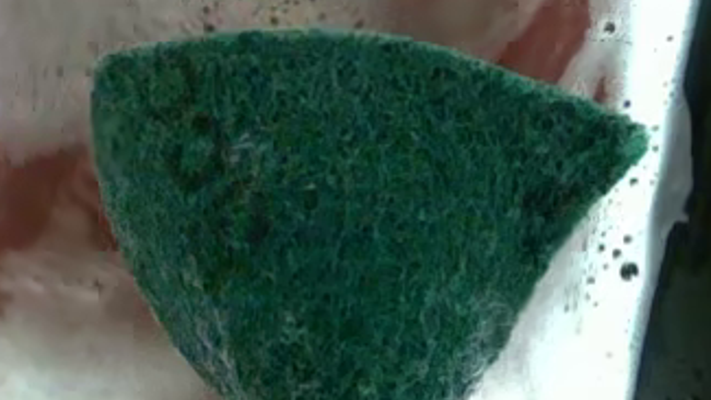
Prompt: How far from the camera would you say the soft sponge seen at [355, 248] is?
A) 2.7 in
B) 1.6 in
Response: A) 2.7 in

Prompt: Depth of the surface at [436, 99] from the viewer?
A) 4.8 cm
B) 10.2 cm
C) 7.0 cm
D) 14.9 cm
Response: C) 7.0 cm

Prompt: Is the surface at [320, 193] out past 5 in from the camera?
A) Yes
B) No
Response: B) No

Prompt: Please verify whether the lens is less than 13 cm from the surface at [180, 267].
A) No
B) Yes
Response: B) Yes

